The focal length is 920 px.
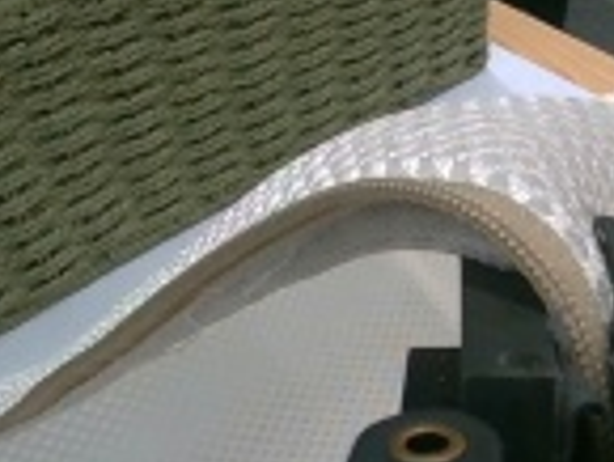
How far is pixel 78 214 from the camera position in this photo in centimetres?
36.3

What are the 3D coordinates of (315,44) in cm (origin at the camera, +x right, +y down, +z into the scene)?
(0.5, -7.7, 39.0)

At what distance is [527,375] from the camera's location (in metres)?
0.074

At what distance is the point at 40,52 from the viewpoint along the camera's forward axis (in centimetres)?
32.4

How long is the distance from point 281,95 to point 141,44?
6.8 cm

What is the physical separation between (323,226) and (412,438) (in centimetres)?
6.7

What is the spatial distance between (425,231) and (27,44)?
0.779 feet

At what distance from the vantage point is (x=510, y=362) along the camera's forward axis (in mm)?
77

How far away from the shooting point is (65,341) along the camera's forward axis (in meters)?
0.364

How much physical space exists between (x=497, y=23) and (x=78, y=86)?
268 mm

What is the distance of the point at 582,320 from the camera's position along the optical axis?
3.40 inches

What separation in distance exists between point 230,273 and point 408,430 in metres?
0.090

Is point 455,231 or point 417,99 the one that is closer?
point 455,231

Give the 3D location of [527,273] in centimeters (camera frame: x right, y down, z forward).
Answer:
(2.3, 0.4, 9.2)

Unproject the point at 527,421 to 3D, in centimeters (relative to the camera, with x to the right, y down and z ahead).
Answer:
(1.8, 1.6, 7.4)

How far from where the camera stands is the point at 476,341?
0.082m

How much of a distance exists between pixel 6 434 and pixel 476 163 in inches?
6.23

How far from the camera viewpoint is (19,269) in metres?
0.358

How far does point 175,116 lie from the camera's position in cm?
36.8
